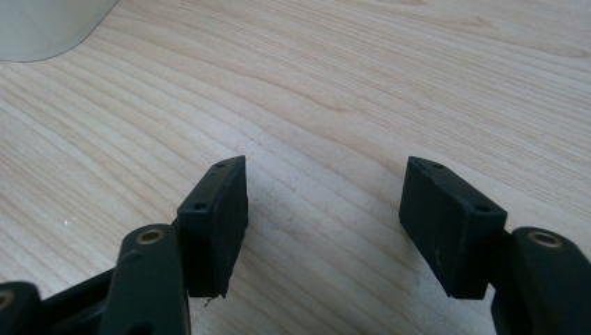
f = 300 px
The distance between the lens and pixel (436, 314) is nine centimetres.
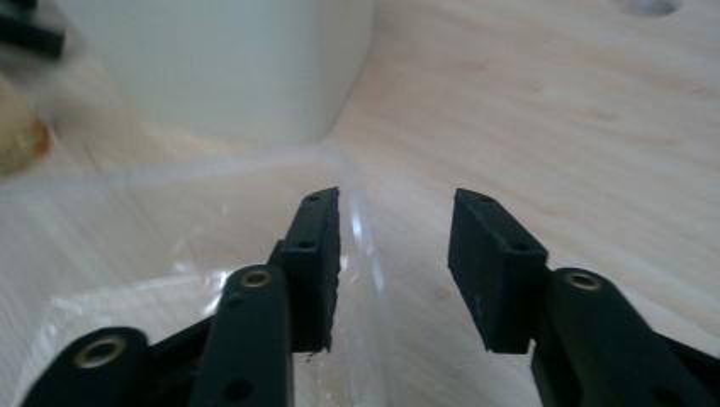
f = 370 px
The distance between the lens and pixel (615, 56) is twenty-eight centimetres.
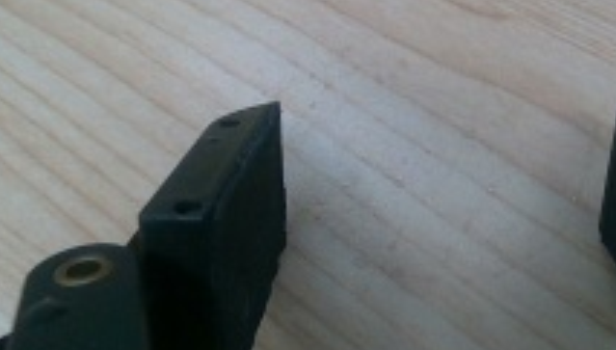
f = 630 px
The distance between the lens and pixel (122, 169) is twelve centimetres.
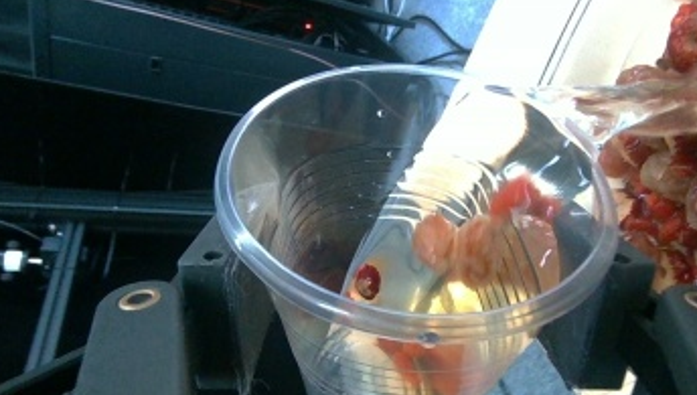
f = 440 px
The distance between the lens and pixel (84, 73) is one hundred twenty-one centimetres.
